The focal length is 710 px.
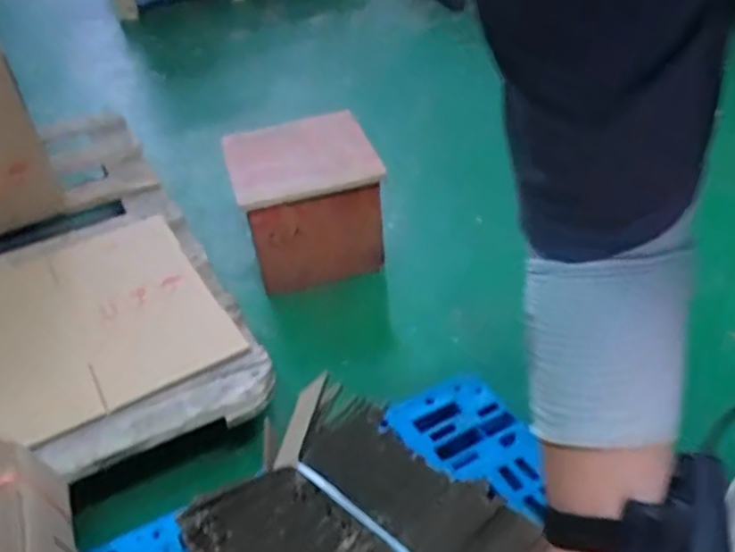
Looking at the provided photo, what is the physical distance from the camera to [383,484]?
2.206ft

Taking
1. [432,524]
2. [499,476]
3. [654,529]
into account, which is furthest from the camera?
[499,476]

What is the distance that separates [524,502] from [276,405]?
427 mm

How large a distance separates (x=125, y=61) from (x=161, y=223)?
143.8 centimetres

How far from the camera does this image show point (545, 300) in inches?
14.44

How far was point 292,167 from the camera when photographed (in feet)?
4.313

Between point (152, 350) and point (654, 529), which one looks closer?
point (654, 529)

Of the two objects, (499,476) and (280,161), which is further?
(280,161)

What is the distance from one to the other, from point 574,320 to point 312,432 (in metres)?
0.414

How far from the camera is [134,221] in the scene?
52.83 inches

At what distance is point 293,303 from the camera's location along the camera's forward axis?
4.262ft

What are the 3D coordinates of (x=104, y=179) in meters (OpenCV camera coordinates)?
(-0.585, -0.215, 1.585)

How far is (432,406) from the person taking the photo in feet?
3.141

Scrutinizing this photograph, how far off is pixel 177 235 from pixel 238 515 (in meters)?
0.754

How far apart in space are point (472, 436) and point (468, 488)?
0.864 ft

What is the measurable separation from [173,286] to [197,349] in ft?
0.378

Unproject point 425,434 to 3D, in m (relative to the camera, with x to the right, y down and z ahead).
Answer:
(0.075, 0.205, 0.923)

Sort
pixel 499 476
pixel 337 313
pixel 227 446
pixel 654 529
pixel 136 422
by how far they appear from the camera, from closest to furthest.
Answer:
pixel 654 529
pixel 499 476
pixel 136 422
pixel 227 446
pixel 337 313

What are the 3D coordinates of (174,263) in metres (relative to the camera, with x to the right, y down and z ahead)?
(-0.336, -0.021, 1.238)

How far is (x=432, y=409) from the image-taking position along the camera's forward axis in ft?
3.131

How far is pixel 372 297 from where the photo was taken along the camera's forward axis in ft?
4.397

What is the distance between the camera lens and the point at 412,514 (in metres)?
0.643

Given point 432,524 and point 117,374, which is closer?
point 432,524
